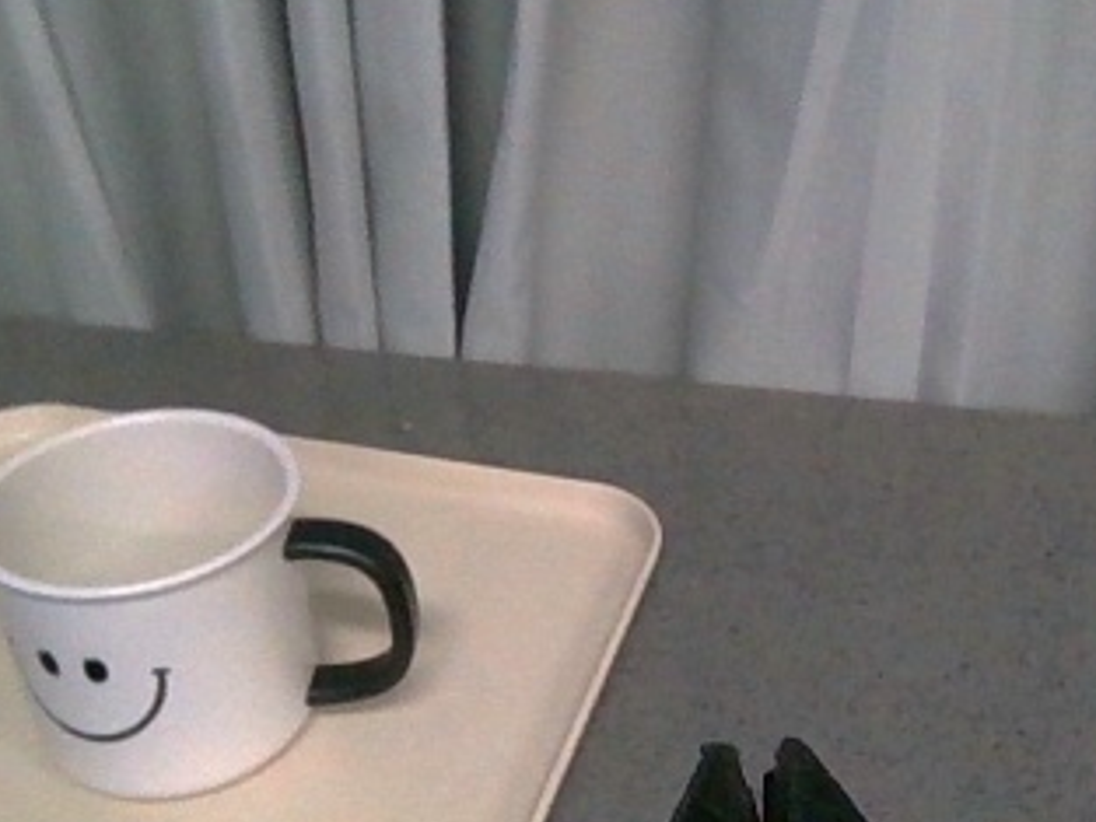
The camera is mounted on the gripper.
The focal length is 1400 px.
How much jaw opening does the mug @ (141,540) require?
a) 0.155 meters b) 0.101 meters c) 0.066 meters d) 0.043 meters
b

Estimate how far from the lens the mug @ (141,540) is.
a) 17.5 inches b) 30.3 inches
a

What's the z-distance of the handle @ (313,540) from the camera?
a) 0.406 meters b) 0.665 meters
a

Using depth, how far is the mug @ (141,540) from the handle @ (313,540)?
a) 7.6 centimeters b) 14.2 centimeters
a

